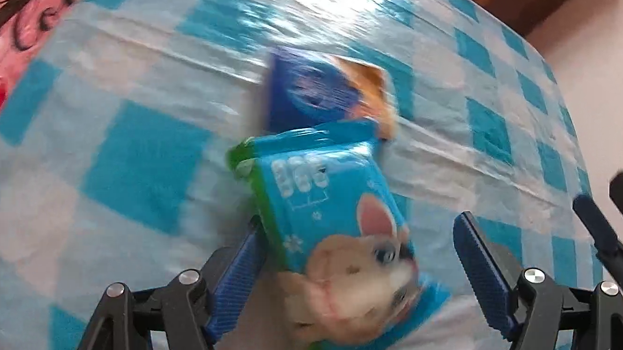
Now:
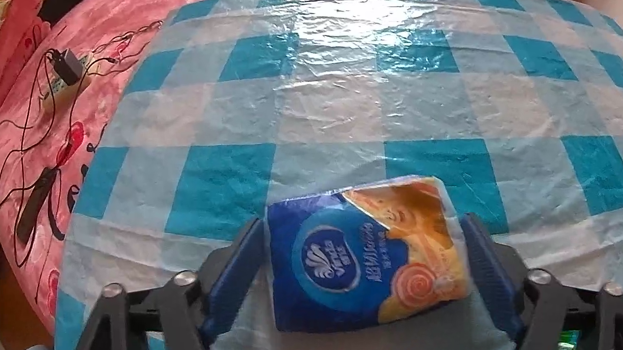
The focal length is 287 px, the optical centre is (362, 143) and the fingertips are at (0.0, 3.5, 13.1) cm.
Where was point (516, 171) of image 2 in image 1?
[429, 95]
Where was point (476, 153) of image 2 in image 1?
[405, 72]
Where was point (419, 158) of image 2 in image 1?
[371, 58]
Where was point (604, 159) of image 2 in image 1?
[493, 125]
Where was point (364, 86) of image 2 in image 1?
[346, 7]
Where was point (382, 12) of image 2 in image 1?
out of view
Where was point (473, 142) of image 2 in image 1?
[405, 66]
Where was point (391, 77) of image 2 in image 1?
[365, 9]
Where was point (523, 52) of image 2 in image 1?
[463, 42]
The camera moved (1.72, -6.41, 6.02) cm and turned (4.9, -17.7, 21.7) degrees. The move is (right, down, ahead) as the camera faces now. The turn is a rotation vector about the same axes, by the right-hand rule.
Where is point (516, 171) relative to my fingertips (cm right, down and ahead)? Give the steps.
In image 1: (429, 95)
Lens distortion: large, but it mostly cancels out here
With the camera's turn undone = (429, 95) rotated by (-4.9, 17.7, -21.7) degrees = (507, 74)
Parallax in y = 74 - 171 = -97 px
Pixels from centre = 74 - 143 = -69 px
Depth = (focal length · move down - pixels from centre · move ahead) / parallax = (287 · (-6.41) - (-69) · 6.02) / (-97) = (-1839.67 - (-415.38)) / (-97) = -1424.29 / (-97) = 14.7 cm
Right of the camera ≈ 8.8 cm
Down from the camera ≈ 1.6 cm
From the fingertips = (right, down, depth) - fingertips = (8.8, 1.6, 14.7) - (0.0, 3.5, 13.1) = (8.8, -1.9, 1.6) cm
Would closing now pinch that exact spot? no
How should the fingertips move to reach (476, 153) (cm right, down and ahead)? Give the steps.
In image 1: (405, 72)
Lens distortion: small
With the camera's turn undone = (405, 72) rotated by (-4.9, 17.7, -21.7) degrees = (471, 64)
Parallax in y = 64 - 153 = -89 px
Pixels from centre = 64 - 143 = -79 px
Depth = (focal length · move down - pixels from centre · move ahead) / parallax = (287 · (-6.41) - (-79) · 6.02) / (-89) = (-1839.67 - (-475.58)) / (-89) = -1364.09 / (-89) = 15.3 cm
Right of the camera ≈ 6.4 cm
Down from the camera ≈ 0.6 cm
From the fingertips = (right, down, depth) - fingertips = (6.4, 0.6, 15.3) - (0.0, 3.5, 13.1) = (6.4, -2.9, 2.2) cm
Would closing now pinch that exact spot? no
